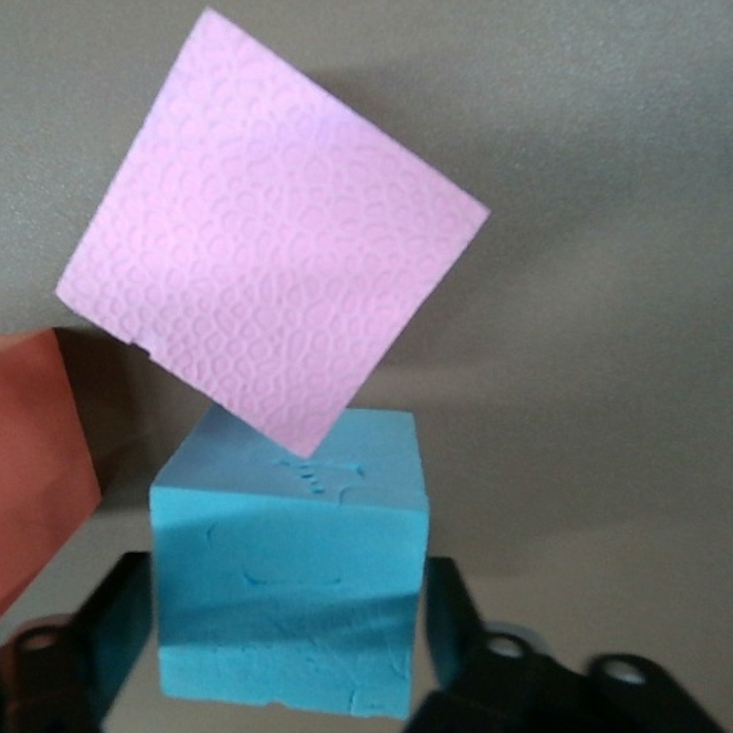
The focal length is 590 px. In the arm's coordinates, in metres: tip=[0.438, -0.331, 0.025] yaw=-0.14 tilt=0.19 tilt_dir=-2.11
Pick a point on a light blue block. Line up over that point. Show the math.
Light blue block: at (287, 573)
Spot straight below the gripper: (288, 596)
Gap right in the image ≈ 0.005 m
Gap up in the image ≈ 0.025 m
Image right, in the arm's axes = (cos(yaw), sin(yaw)) = (cos(-0.14), sin(-0.14)) = (0.990, -0.140)
Image up, in the arm's axes = (-sin(yaw), cos(yaw)) = (0.140, 0.990)
Move = gap right · image right + gap up · image up = 0.005 · (0.990, -0.140) + 0.025 · (0.140, 0.990) = (0.008, 0.024) m
Goal = tip + move = (0.438, -0.331) + (0.008, 0.024) = (0.446, -0.307) m
Length of the move = √(0.008² + 0.024²) = 0.025 m
Lined up before the move (within 0.02 m)? 0.025 ≥ 0.02, so no
